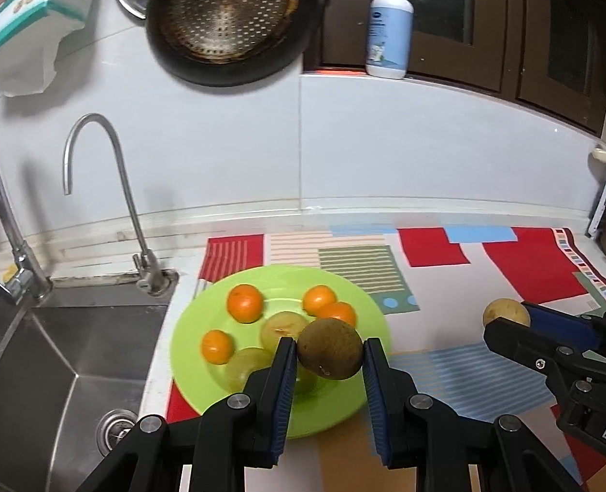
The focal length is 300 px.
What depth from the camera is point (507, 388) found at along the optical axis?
22.4cm

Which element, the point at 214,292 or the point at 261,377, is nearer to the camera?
the point at 261,377

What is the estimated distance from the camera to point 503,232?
45.7 centimetres

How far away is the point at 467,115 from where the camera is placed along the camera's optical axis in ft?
1.254

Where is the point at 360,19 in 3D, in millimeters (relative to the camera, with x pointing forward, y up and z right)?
(356, 358, 78)

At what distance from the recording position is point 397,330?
0.305m

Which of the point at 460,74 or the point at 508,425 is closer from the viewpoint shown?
the point at 508,425

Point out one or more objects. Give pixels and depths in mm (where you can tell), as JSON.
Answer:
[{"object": "sink", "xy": [43, 358]}, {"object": "brown round fruit", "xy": [331, 349], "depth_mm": 107}]

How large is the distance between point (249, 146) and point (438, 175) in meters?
0.299

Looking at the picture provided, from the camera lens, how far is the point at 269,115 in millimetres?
379

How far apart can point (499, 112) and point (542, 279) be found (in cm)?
28.6

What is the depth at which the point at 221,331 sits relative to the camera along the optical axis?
0.275 m

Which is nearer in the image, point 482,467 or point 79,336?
point 482,467

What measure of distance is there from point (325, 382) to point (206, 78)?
376 millimetres

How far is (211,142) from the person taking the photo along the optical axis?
39.1 cm

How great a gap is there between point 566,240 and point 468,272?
1.073ft

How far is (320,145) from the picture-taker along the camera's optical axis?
0.408 meters

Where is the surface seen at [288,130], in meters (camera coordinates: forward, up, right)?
(0.393, 0.161, -0.022)
